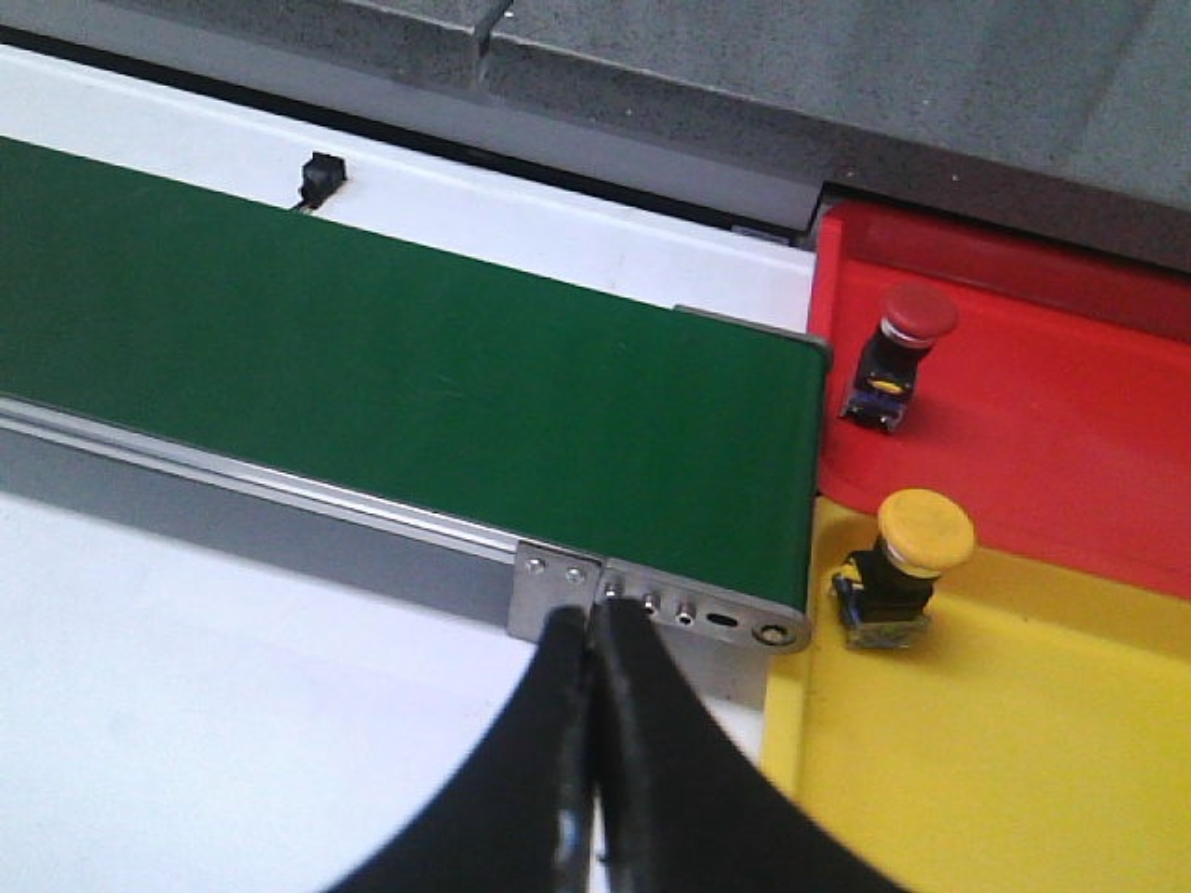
Q: Which border of the image, left or right, is farther from the yellow tray @ (x=1007, y=754)?
A: Left.
Q: Sliding the yellow tray @ (x=1007, y=754) straight sideways out of the frame, which way is the longer trip, right or left?
A: Left.
